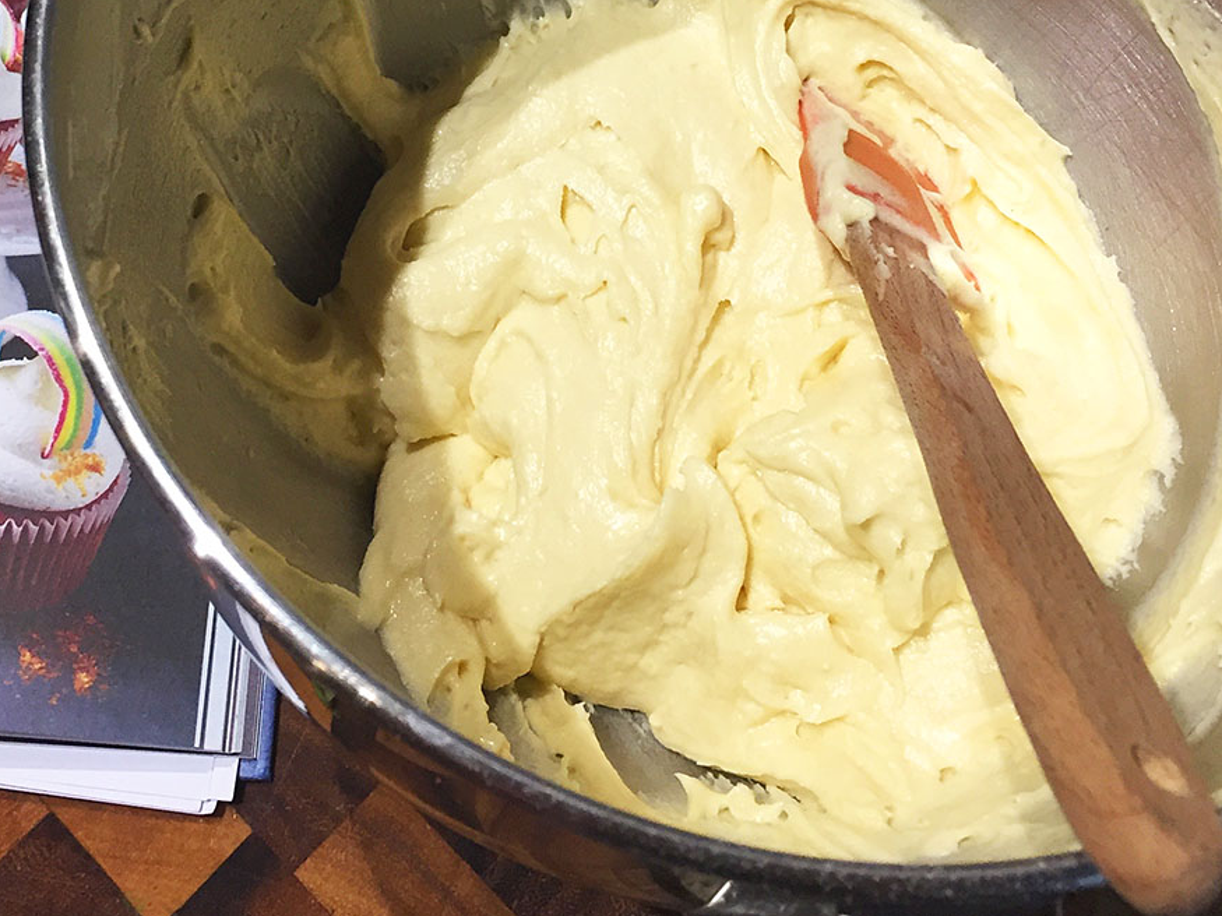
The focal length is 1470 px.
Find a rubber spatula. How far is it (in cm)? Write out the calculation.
Position in the image: (1017, 531)
Opposite edges: (813, 87), (1186, 911)
Apparent span = √((1186 − 813)² + (911 − 87)²) = 904 px
Physical span ≈ 18.0 cm
Distance = focal length × physical span / apparent span = 1470 × 18.0 / 904 = 29.3 cm
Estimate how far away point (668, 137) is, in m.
0.413
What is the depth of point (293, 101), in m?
0.383
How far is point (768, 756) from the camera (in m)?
0.362
